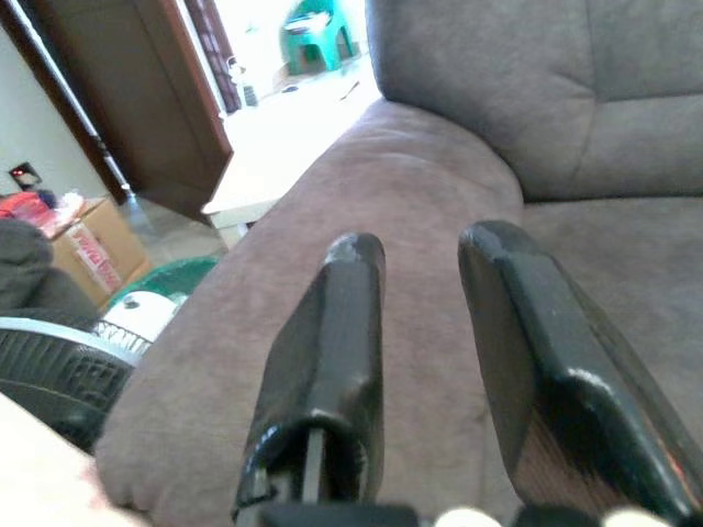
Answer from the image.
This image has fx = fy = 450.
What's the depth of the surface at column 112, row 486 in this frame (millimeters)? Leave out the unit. 298
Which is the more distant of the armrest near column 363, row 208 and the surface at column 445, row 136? surface at column 445, row 136
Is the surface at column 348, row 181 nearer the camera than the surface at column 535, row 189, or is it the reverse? surface at column 348, row 181
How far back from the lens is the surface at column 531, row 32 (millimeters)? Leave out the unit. 534
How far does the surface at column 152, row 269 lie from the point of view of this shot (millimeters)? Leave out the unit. 1099
